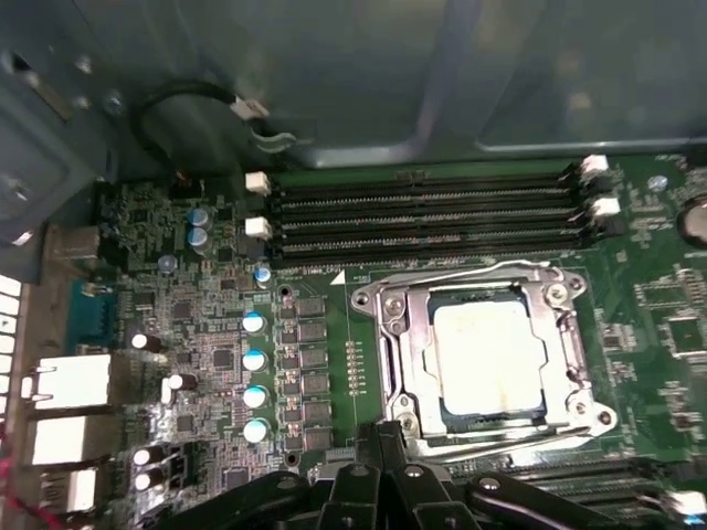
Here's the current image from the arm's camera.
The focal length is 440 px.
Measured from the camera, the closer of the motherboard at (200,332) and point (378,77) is point (378,77).
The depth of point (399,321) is 181mm.
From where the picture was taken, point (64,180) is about 137mm away.
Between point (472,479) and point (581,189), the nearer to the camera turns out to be point (472,479).
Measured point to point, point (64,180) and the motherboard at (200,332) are 76mm apart.
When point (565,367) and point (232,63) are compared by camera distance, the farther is point (565,367).
